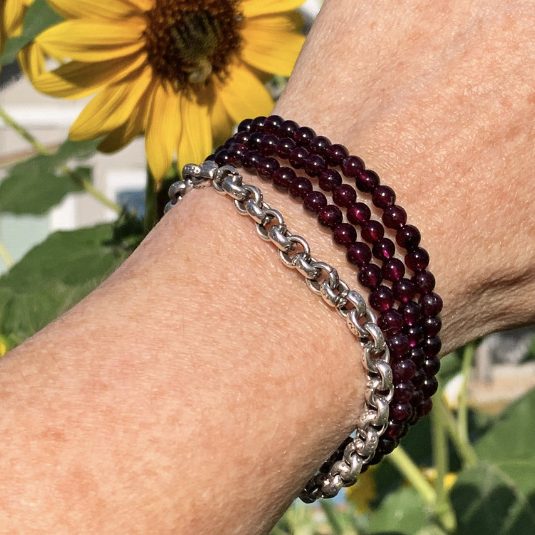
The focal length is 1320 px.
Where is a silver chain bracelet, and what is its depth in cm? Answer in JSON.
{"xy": [338, 299], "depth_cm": 27.9}
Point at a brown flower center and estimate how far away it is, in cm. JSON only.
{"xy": [192, 33], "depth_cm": 36.0}
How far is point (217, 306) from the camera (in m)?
0.272
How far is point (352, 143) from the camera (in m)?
0.300
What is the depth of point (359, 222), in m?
0.290
